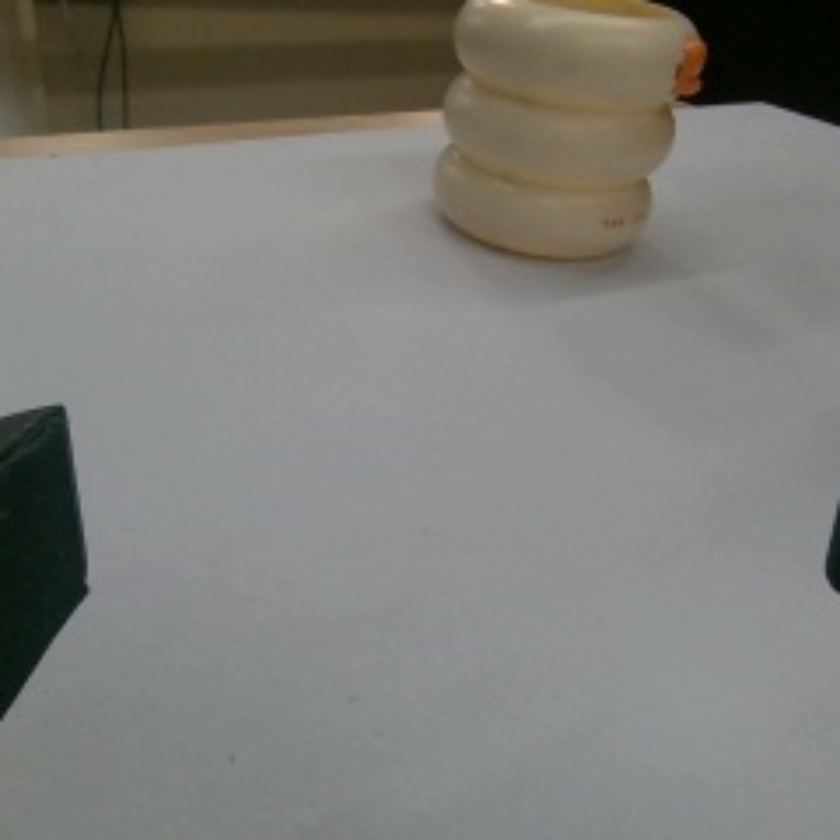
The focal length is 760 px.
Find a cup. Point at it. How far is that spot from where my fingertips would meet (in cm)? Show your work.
Where the fingertips would meet: pixel (442, 433), depth ≈ 11.2 cm
Cup: pixel (558, 120), depth ≈ 30.5 cm
Ahead = object depth − fingertip depth = 30.5 − 11.2 = 19.3 cm
Right of the fingertips ≈ 6.4 cm
Down from the fingertips ≈ -12.3 cm
Total distance = √(ahead² + right² + down²) = √(19.3² + 6.4² + (-12.3)²) = 23.8 cm
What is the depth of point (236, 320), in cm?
27.1
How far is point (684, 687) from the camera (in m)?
0.164
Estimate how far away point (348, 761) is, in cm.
14.3
